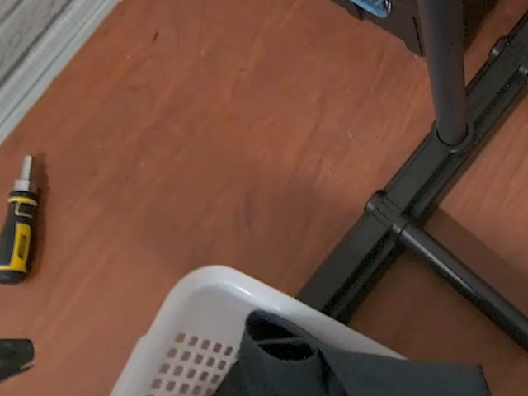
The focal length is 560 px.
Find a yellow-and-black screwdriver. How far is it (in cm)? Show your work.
Position in the image: (16, 247)
Endpoints: (8, 283), (32, 158)
Span in the image = √((32 - 8)² + (283 - 158)²) = 127 px
Real span ≈ 11.7 cm
Distance from the camera = focal length · real span / span in the image = 560 · 11.7 / 127 = 51.6 cm
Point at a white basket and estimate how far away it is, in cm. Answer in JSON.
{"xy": [181, 360], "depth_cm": 38.5}
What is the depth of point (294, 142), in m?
0.508
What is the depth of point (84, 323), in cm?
50.3
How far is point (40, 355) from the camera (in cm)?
50.4
